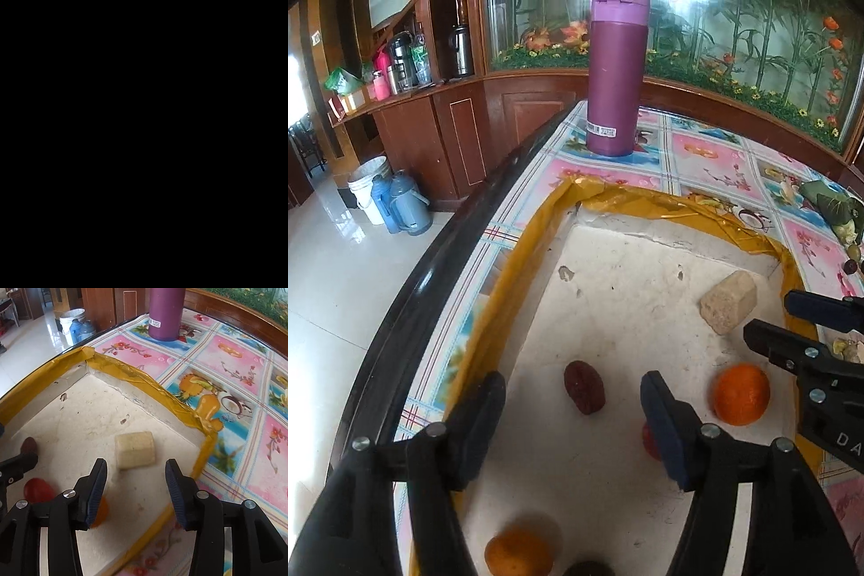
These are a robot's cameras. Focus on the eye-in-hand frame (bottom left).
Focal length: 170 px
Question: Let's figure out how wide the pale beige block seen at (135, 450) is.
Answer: 3.3 cm

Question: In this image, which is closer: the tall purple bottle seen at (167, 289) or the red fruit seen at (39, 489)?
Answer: the red fruit

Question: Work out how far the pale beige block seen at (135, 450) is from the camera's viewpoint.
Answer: 13.0 cm

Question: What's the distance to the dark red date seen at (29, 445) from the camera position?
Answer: 14.8 cm

